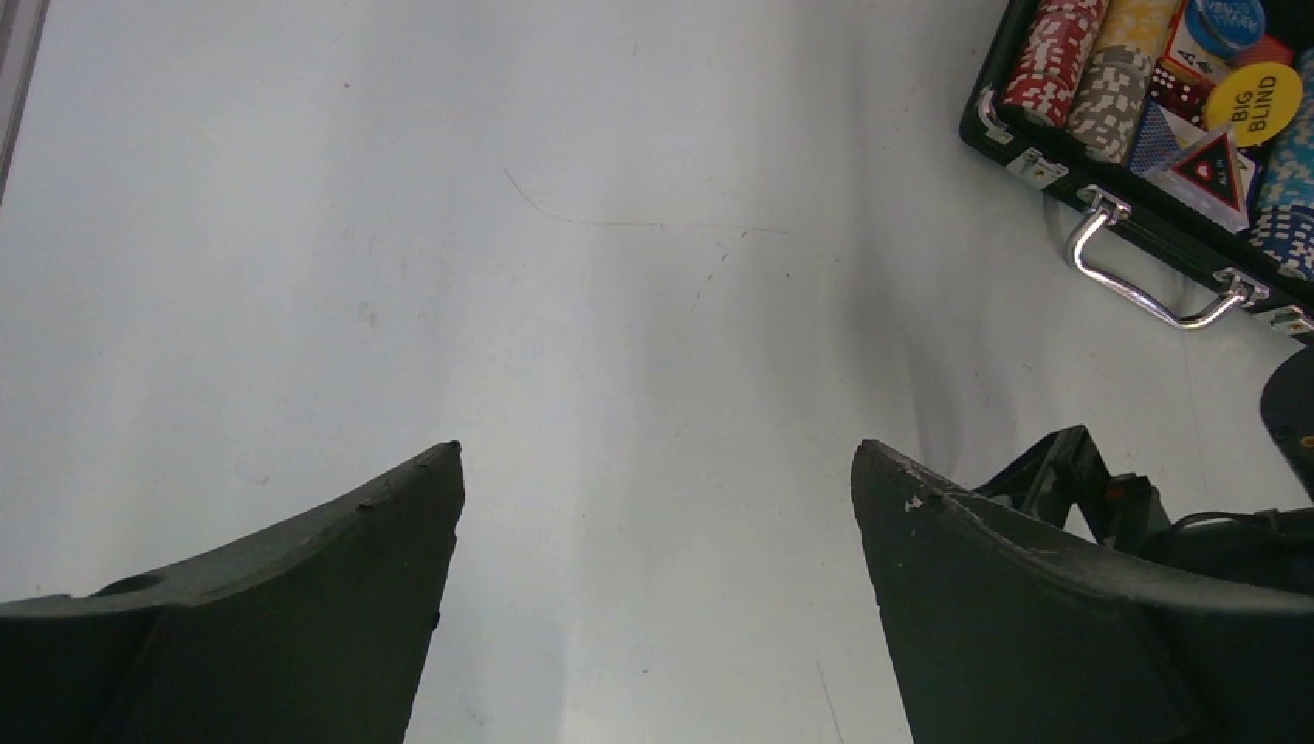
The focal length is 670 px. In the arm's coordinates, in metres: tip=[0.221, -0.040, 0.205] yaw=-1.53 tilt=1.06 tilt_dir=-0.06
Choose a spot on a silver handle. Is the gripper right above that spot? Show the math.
Silver handle: at (1107, 210)
Going straight down, the gripper lands at: (590, 481)
Gap right in the image ~ 0.305 m
Gap up in the image ~ 0.161 m
Image right, in the arm's axes = (cos(yaw), sin(yaw)) = (cos(-1.53), sin(-1.53)) = (0.041, -0.999)
Image up, in the arm's axes = (-sin(yaw), cos(yaw)) = (0.999, 0.041)
Move = gap right * image right + gap up * image up = 0.305 * (0.041, -0.999) + 0.161 * (0.999, 0.041) = (0.173, -0.298) m
Target = tip + move = (0.221, -0.040) + (0.173, -0.298) = (0.394, -0.338) m
Length of the move = sqrt(0.173**2 + (-0.298)**2) = 0.345 m
Lined up (within 0.02 m)? 0.345 >= 0.02, so no
